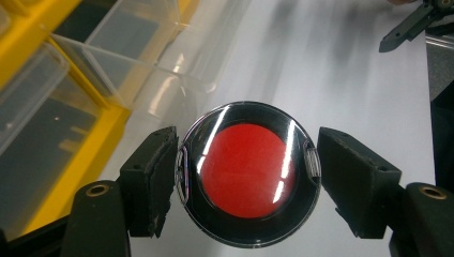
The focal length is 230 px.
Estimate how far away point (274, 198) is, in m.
0.08
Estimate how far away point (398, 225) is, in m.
0.06
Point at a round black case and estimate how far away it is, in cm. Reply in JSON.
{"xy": [248, 174], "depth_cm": 8.3}
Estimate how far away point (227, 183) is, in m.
0.08
